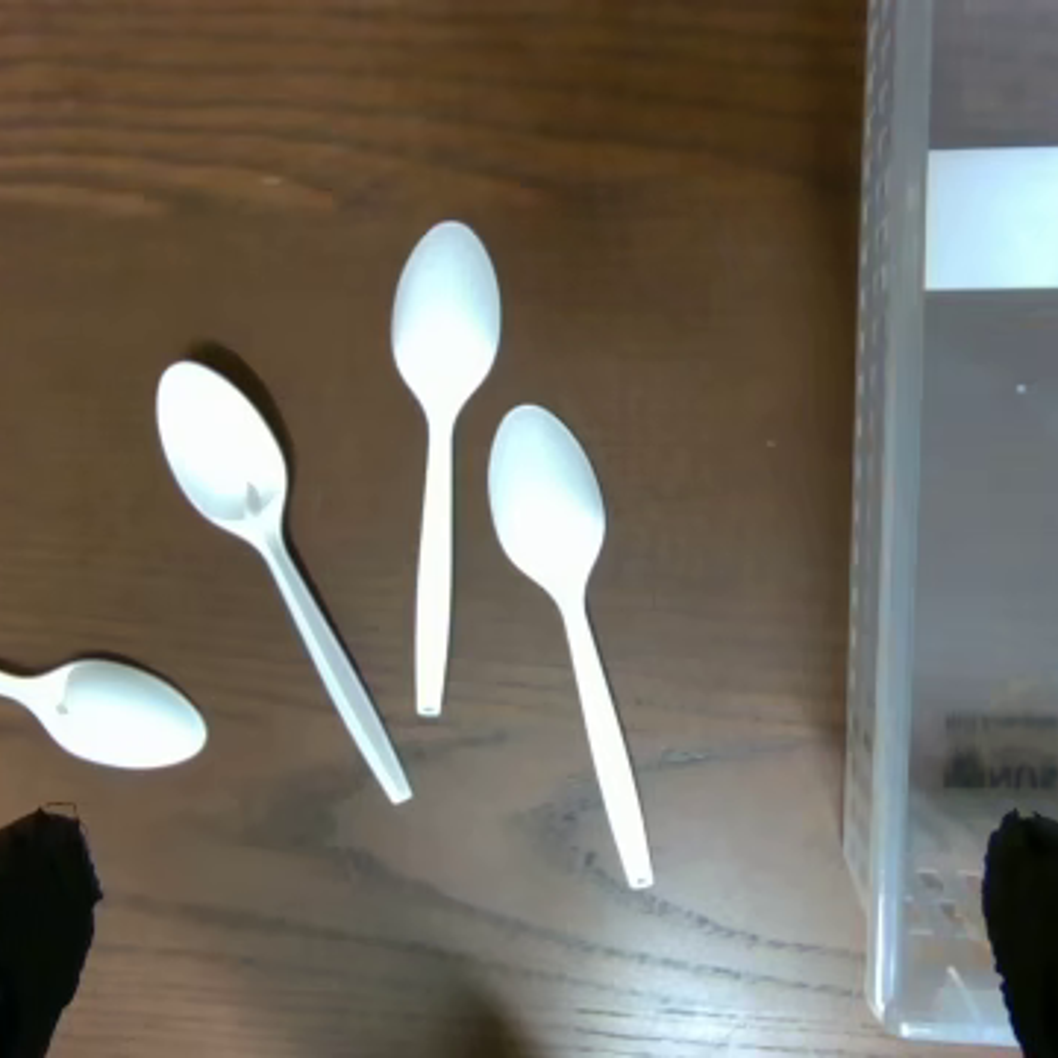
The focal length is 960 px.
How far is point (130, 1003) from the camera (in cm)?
34.9
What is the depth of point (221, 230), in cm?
33.4
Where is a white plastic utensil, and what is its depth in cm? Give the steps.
Position in the image: (221, 451)
Edge pixels: (178, 362), (397, 801)
Apparent span = sqrt((397 - 178)^2 + (801 - 362)^2) = 491 px
True span: about 16.9 cm
Depth = focal length * true span / apparent span = 960 * 16.9 / 491 = 33.0 cm
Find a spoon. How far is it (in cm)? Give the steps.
Position in the image: (542, 483)
Edge pixels: (527, 408), (614, 843)
Apparent span = sqrt((614 - 527)^2 + (843 - 408)^2) = 444 px
True span: about 15.2 cm
Depth = focal length * true span / apparent span = 960 * 15.2 / 444 = 32.9 cm
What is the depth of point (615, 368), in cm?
32.2
